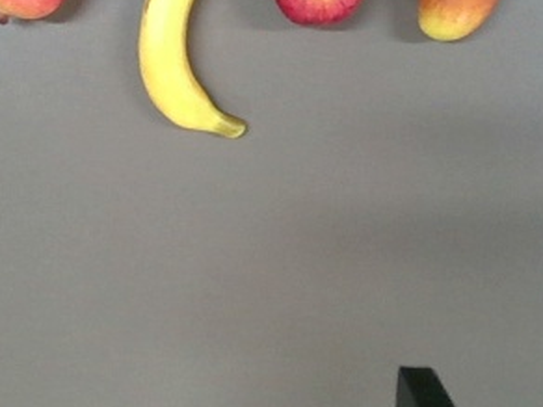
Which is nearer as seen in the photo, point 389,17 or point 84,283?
point 389,17

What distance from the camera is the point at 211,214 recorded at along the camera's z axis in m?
0.620

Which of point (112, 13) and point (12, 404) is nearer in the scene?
point (112, 13)

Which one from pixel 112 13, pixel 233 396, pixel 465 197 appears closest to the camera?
pixel 112 13

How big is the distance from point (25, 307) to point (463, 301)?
0.384 metres

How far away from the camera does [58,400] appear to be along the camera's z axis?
66.3 centimetres

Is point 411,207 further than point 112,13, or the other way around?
point 411,207

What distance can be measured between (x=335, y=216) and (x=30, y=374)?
0.310 meters

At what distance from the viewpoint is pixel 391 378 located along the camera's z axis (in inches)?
25.95

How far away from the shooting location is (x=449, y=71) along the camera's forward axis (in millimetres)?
592

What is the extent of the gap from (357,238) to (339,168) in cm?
6.4

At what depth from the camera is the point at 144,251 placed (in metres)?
0.629

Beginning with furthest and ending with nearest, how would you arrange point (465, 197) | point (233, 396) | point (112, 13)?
1. point (233, 396)
2. point (465, 197)
3. point (112, 13)

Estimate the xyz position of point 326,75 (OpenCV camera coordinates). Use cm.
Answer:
(4.5, -10.6, 59.2)

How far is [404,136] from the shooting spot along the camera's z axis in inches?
23.82

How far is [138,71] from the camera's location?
1.932ft

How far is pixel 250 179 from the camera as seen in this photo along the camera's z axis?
61.3 centimetres

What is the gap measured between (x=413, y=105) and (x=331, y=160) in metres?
0.082

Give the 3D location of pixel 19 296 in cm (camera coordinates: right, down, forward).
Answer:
(-22.4, 8.2, 63.8)

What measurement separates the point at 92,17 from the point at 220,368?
0.326 meters

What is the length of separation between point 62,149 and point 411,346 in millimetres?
348

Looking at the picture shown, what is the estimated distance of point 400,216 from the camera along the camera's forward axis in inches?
24.49

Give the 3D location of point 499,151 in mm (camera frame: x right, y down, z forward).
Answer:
(189, -44, 609)
